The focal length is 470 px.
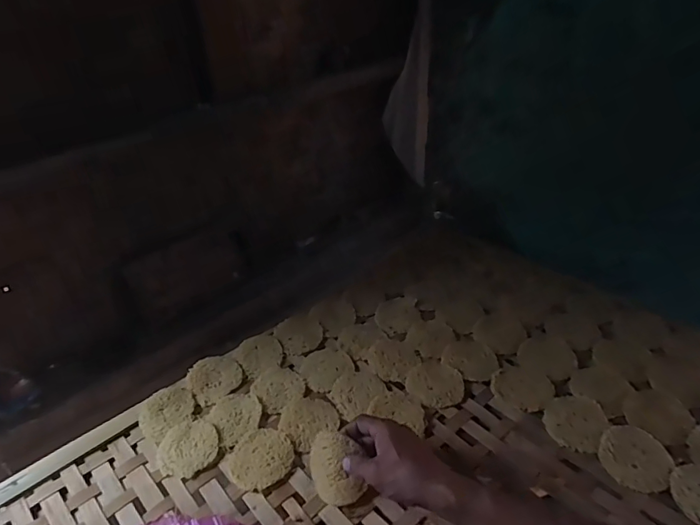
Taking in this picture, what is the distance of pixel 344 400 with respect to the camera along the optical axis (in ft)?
2.12

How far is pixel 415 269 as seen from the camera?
0.87 meters

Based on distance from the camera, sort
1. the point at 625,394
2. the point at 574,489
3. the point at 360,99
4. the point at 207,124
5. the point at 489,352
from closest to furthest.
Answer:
the point at 574,489
the point at 625,394
the point at 489,352
the point at 207,124
the point at 360,99

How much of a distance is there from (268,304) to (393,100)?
0.56m

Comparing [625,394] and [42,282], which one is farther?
[42,282]

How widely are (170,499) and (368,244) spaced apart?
0.69 metres

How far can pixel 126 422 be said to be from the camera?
630 mm

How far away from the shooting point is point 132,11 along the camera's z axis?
2.383 ft

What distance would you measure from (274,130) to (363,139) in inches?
9.61

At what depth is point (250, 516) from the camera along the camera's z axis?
1.741 feet

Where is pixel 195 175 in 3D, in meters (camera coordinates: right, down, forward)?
(-0.305, -0.172, 0.918)

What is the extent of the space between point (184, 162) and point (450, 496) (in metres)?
0.74

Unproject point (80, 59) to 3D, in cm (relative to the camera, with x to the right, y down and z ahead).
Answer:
(-42.5, -32.0, 73.0)

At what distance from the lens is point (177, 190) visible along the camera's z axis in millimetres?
901

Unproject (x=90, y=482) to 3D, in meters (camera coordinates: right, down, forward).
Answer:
(-0.322, 0.273, 0.574)

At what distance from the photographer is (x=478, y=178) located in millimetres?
899

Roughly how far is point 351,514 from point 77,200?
2.207ft

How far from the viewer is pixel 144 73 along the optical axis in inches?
30.79

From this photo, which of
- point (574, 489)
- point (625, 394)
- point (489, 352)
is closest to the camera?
point (574, 489)

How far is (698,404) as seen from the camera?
59.5 centimetres

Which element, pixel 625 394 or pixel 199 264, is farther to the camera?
pixel 199 264

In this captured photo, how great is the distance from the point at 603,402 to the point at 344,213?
2.405 feet
